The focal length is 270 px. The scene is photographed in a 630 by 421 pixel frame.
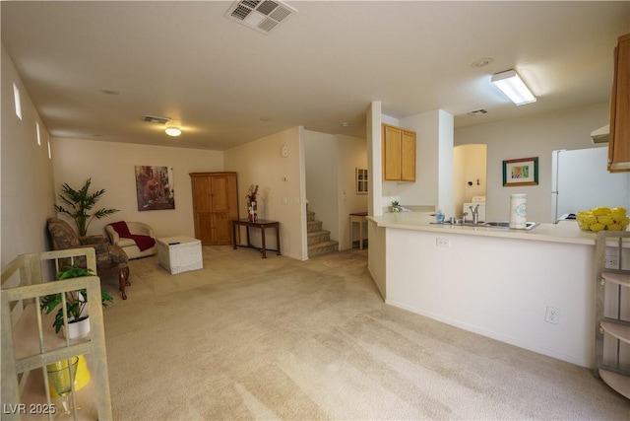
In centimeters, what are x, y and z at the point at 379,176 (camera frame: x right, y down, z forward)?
(88, -46, 372)

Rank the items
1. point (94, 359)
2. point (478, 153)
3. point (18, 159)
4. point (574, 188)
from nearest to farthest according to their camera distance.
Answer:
point (94, 359)
point (18, 159)
point (574, 188)
point (478, 153)

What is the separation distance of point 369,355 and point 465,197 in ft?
20.7

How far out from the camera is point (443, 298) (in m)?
2.64

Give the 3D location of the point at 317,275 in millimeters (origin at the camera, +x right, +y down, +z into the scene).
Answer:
(38, 991, 4172)

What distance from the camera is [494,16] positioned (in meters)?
1.86

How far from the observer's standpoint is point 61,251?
1.62 m

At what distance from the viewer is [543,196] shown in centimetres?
443

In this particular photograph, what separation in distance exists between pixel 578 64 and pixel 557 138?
2.07 metres

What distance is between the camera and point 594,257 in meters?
1.88

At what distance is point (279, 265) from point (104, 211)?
13.2 ft

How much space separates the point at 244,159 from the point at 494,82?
17.0 feet

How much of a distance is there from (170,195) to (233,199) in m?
1.50

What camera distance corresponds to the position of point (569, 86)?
319 cm

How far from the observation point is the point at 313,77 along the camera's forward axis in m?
2.77

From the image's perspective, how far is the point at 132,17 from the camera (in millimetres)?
1775

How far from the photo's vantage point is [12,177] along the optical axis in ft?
6.83

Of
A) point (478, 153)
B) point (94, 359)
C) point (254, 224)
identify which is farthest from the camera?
point (478, 153)

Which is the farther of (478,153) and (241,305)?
(478,153)

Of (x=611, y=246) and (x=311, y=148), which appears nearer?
(x=611, y=246)

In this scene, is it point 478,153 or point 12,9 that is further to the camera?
point 478,153

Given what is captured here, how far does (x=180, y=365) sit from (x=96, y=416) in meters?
1.00

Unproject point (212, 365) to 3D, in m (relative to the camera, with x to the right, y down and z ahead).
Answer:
(-0.78, 1.17, 2.06)
